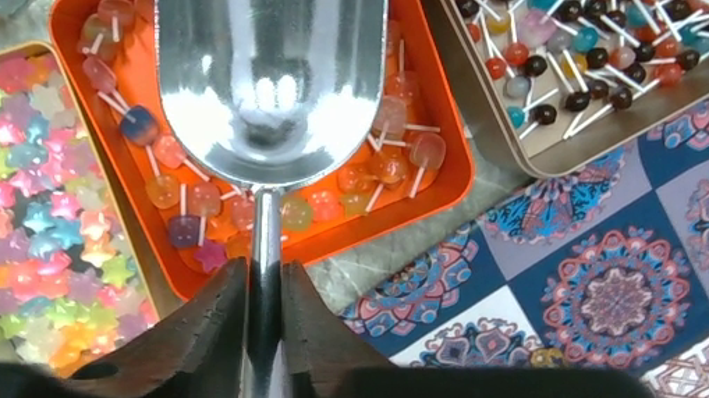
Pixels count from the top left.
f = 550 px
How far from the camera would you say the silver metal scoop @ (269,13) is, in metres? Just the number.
0.150
